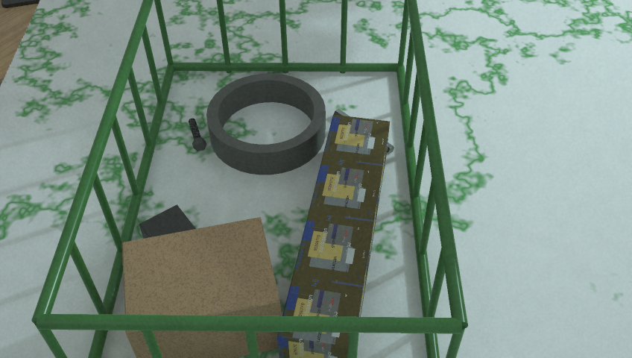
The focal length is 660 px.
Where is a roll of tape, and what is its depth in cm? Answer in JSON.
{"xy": [268, 154], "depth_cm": 49.1}
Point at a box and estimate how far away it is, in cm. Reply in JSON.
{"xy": [337, 236], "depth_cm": 42.1}
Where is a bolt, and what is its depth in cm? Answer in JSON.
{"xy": [197, 139], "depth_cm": 52.1}
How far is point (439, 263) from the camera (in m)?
0.367
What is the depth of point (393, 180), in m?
0.503
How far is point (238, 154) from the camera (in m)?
0.496
